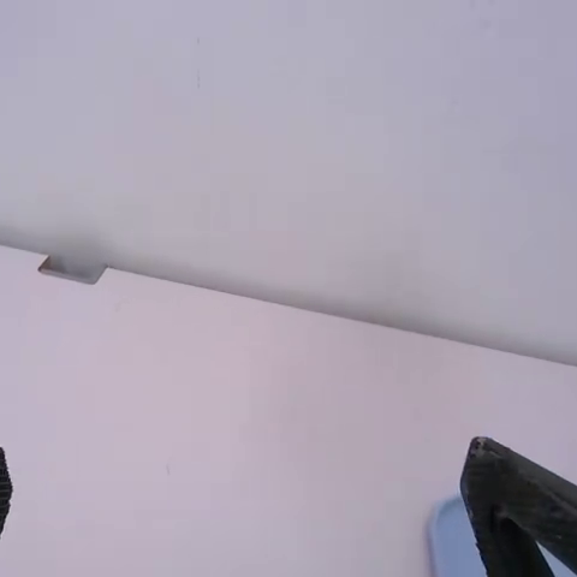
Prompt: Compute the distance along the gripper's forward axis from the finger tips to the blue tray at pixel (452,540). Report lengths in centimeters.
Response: 14.2

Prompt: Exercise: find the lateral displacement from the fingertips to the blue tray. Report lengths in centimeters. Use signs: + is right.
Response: 14.8

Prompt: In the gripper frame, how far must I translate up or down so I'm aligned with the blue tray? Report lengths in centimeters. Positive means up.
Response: -21.5

